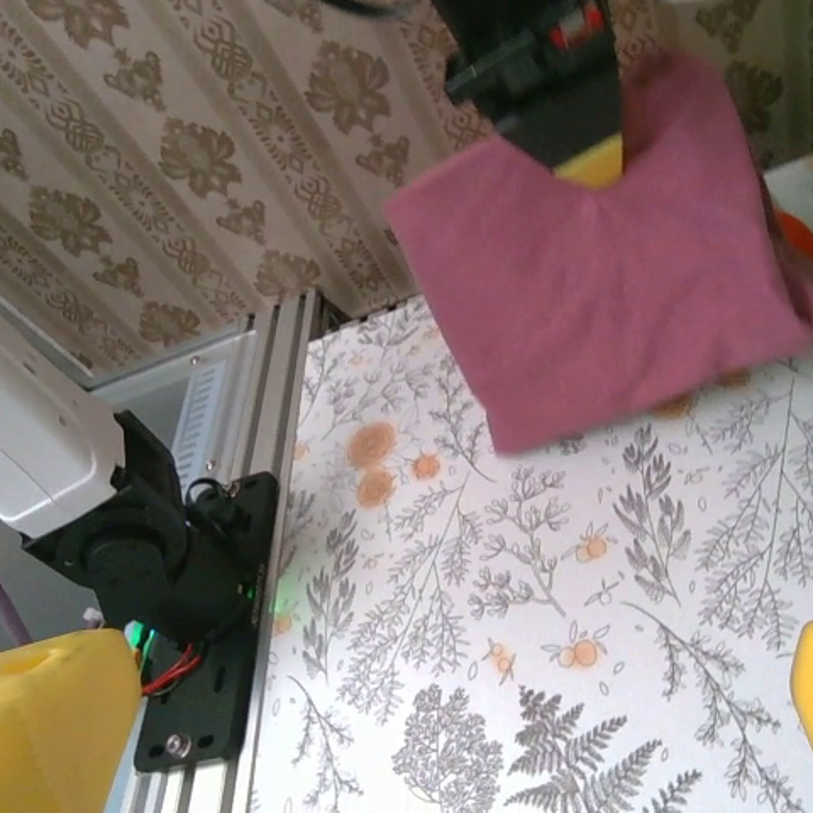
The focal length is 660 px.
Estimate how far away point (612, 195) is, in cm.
33.2
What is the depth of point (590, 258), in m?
0.347
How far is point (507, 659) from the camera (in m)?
0.346
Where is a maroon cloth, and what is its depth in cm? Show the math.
Location: (585, 305)
Edge pixels: (444, 338), (764, 188)
Span in pixels = sqrt((764 - 444)^2 + (338 - 188)^2) = 353 px
Actual span ≈ 18.3 cm
Distance = focal length * actual span / span in pixels = 660 * 18.3 / 353 = 34.2 cm
